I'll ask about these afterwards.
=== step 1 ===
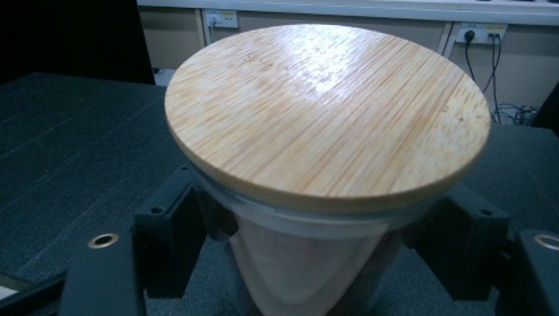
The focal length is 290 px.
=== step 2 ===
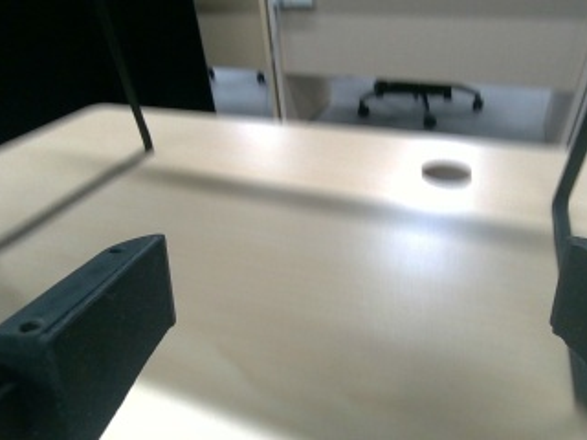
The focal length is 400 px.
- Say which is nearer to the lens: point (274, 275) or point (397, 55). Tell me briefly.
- Pretty sure it's point (274, 275).
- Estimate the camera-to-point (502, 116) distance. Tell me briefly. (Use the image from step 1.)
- Roughly 1.41 m.
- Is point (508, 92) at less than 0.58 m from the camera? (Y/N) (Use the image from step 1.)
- N
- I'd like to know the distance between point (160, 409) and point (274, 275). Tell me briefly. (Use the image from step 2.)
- Just about 0.13 m.
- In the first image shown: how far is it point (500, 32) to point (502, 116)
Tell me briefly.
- I'd say 0.41 m.
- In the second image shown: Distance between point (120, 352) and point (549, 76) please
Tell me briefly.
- Looks like 1.69 m.
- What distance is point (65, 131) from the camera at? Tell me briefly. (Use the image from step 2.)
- The depth is 0.64 m.
